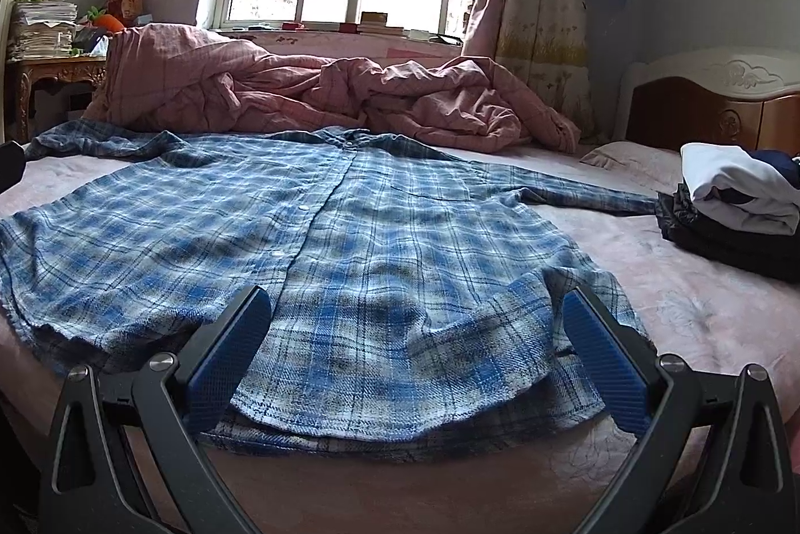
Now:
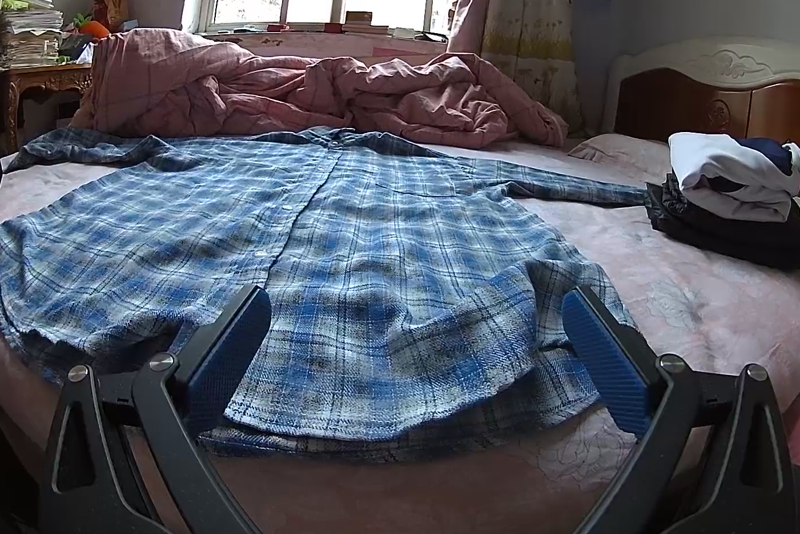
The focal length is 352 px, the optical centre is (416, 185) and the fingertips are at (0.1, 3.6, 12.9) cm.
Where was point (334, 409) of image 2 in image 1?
[355, 410]
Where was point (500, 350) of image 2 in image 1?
[518, 355]
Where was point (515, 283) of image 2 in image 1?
[532, 290]
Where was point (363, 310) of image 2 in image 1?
[382, 313]
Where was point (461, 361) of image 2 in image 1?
[479, 365]
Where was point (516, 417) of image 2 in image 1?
[531, 420]
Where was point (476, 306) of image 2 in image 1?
[495, 311]
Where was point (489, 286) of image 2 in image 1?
[507, 292]
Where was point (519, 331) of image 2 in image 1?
[536, 337]
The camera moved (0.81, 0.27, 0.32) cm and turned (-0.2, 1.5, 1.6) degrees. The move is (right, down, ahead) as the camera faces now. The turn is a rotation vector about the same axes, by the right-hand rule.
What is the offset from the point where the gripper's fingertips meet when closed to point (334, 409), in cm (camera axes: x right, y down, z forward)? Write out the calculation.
In image 1: (355, 410)
Lens distortion: too large to triangulate
Estimated depth ≈ 13.2 cm
Right of the camera ≈ -3.7 cm
Down from the camera ≈ 10.1 cm
From the fingertips = (right, down, depth) − fingertips = (-3.7, 10.1, 13.2) − (0.1, 3.6, 12.9) = (-3.8, 6.5, 0.3) cm
Would closing now pinch that exact spot? no
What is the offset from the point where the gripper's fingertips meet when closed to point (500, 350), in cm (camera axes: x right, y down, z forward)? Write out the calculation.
In image 1: (518, 355)
Lens distortion: too large to triangulate
Estimated depth ≈ 15.3 cm
Right of the camera ≈ 4.1 cm
Down from the camera ≈ 7.9 cm
From the fingertips = (right, down, depth) − fingertips = (4.1, 7.9, 15.3) − (0.1, 3.6, 12.9) = (4.0, 4.3, 2.4) cm
Would closing now pinch that exact spot? no
